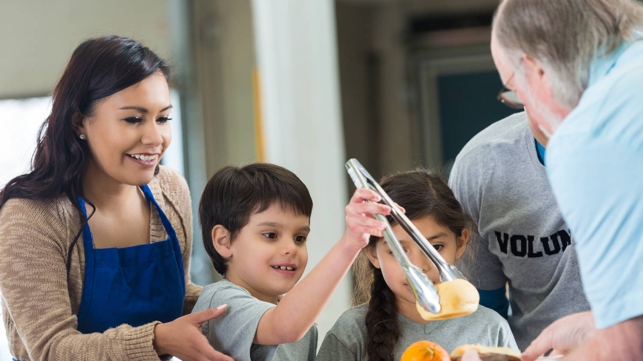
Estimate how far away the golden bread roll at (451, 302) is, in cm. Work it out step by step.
Edge pixels: (416, 306), (479, 293)
Physical size: about 10.8 cm
Size in the image = sqrt((479 - 416)^2 + (306 - 293)^2) = 64 px
Focal length: about 1790 px
Distance = focal length * physical size / size in the image = 1790 * 10.8 / 64 = 302.1 cm
